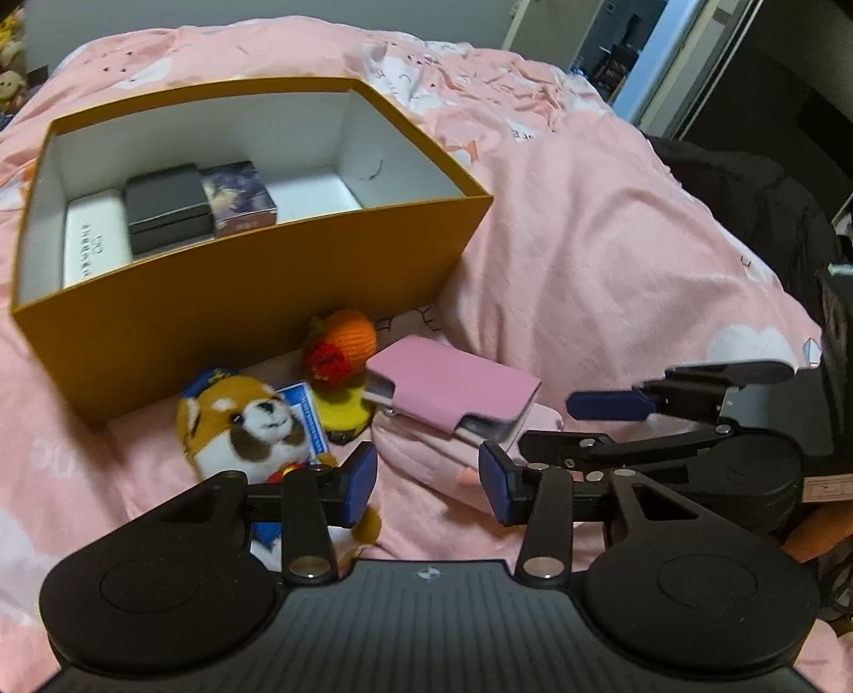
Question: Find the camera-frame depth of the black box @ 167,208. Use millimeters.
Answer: Depth: 253 mm.

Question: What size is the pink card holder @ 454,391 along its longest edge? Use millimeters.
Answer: About 102 mm, I think.

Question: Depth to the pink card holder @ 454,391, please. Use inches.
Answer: That's 9.2 in.

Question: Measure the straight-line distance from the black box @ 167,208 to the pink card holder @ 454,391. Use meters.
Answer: About 0.265 m, straight-line.

